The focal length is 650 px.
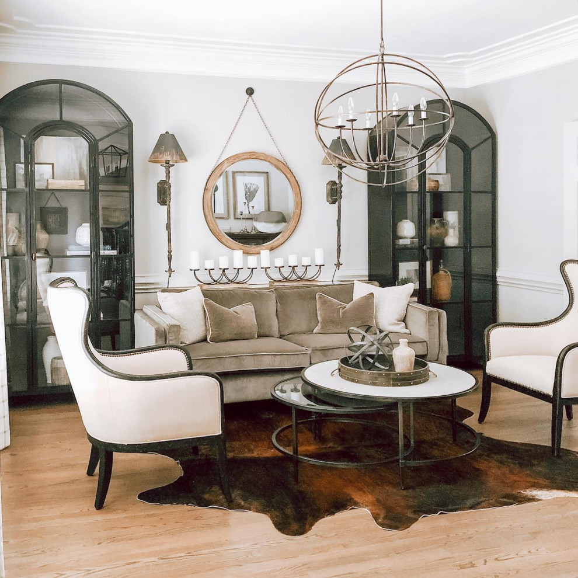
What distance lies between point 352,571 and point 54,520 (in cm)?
126

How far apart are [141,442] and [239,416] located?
1.51m

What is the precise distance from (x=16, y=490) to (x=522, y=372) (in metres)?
2.70

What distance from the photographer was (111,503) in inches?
113

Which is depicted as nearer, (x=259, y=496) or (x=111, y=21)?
(x=259, y=496)

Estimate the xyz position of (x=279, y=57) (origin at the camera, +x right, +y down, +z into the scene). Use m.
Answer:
(-0.07, -1.77, 4.99)

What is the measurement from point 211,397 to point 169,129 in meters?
2.72

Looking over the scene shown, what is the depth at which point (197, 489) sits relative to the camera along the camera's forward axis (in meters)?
3.00

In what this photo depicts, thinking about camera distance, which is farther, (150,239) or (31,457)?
(150,239)

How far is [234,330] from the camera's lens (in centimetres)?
436

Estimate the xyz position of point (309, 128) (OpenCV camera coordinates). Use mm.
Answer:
(162, -1293, 5234)

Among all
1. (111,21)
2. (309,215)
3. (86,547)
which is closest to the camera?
(86,547)

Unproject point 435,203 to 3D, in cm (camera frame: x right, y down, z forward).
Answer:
(118, -69, 522)

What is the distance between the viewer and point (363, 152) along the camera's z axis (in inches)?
211

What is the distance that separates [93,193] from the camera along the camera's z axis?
4430mm

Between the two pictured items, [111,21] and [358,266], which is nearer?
[111,21]

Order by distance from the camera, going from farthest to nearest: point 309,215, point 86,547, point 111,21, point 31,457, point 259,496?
point 309,215 → point 111,21 → point 31,457 → point 259,496 → point 86,547

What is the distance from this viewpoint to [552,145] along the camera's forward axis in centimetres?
479

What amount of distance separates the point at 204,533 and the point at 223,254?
281 centimetres

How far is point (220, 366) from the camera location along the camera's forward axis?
4.03 metres

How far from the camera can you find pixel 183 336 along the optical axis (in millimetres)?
4301

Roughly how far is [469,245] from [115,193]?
9.15ft

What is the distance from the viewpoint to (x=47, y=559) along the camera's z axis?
2373mm
